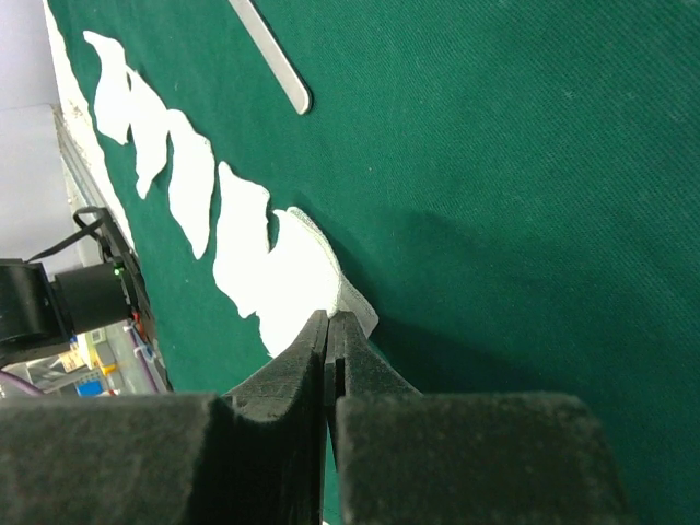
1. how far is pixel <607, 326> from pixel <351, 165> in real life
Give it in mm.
I'd say 83 millimetres.
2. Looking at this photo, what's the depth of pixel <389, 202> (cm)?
12.6 centimetres, roughly.
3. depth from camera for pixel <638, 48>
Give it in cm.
7.2 centimetres or so.
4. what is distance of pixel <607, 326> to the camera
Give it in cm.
About 8.7 centimetres.
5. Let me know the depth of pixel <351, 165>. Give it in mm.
135 millimetres, roughly.
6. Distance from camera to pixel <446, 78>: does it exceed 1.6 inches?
yes
